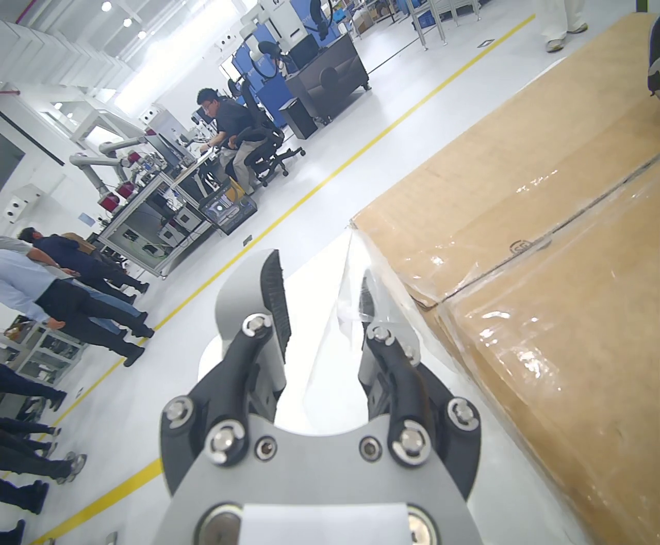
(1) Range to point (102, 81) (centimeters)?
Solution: It's roughly 479.6 centimeters from the lens.
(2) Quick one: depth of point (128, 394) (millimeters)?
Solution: About 1984 millimeters.
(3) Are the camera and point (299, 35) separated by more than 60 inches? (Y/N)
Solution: Y
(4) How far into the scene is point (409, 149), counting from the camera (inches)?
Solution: It's 73.5 inches away.
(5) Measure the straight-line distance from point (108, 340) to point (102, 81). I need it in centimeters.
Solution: ~615.7 centimeters
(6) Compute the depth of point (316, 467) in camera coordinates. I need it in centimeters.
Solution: I'd estimate 5.7 centimeters.
